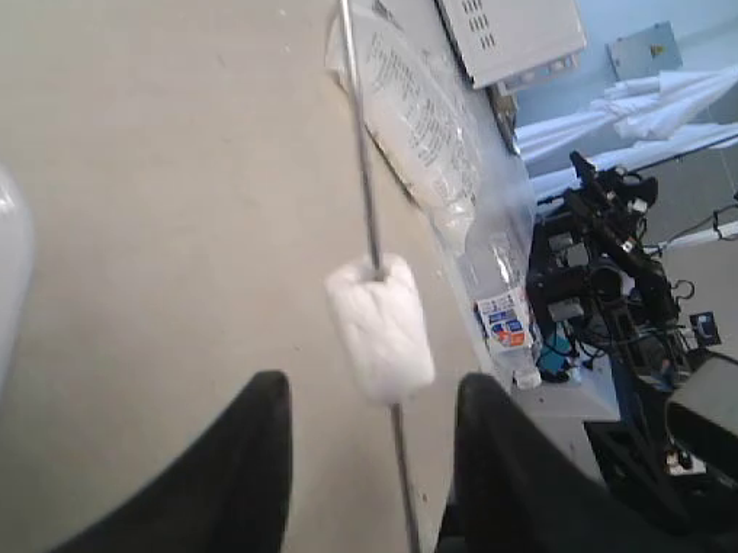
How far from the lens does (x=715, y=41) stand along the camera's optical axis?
4.863 meters

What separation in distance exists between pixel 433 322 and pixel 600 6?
4.799 m

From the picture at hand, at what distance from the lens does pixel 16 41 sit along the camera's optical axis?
0.950ft

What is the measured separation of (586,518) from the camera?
0.077m

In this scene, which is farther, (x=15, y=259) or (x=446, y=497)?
(x=446, y=497)

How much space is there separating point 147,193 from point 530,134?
10.770 ft

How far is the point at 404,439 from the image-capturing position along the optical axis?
0.539m

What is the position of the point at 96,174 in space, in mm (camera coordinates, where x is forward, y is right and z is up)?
(310, -118, 44)

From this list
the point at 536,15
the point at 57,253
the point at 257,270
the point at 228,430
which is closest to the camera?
the point at 228,430

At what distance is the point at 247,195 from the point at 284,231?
1.62 inches

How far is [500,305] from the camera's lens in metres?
0.842

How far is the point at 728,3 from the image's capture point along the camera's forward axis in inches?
187.01

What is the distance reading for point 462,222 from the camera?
773 mm

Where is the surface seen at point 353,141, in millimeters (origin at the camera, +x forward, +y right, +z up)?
(662, -14, 127)

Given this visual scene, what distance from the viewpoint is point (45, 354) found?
0.255m

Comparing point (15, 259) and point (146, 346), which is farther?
point (146, 346)

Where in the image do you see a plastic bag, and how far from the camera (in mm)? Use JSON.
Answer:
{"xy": [416, 105], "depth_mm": 711}

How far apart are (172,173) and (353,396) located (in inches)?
7.88
